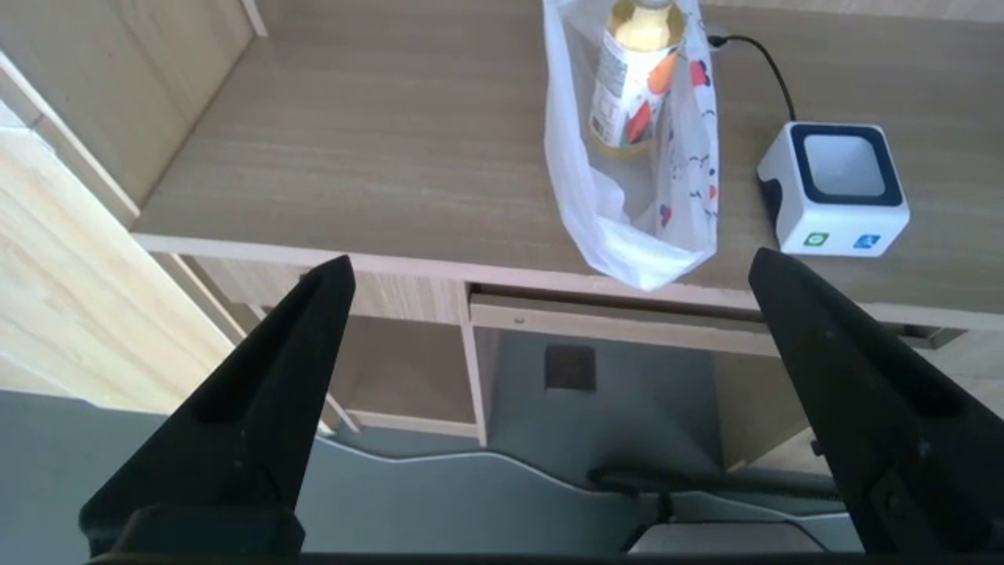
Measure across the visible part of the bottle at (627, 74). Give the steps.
Physical size ≈ 6.6 cm
Edges: (598, 67), (668, 85)
Size in the image = √((668 − 598)² + (85 − 67)²) = 72 px
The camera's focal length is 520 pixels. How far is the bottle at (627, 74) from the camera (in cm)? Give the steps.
Depth = focal length × physical size ÷ size in the image = 520 × 6.6 ÷ 72 = 47.7 cm
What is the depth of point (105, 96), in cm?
45.4
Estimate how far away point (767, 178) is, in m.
0.503
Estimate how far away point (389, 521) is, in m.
1.011
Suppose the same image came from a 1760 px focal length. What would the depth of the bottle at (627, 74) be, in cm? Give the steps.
Depth = focal length × physical size ÷ size in the image = 1760 × 6.6 ÷ 72 = 161.3 cm
